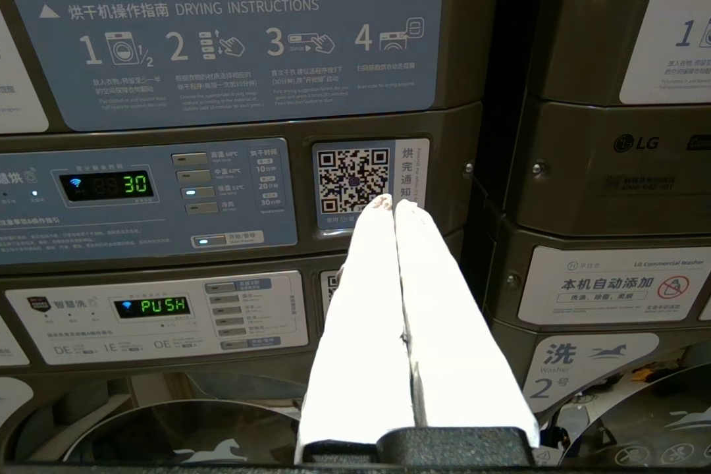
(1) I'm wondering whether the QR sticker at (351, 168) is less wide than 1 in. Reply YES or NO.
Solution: NO
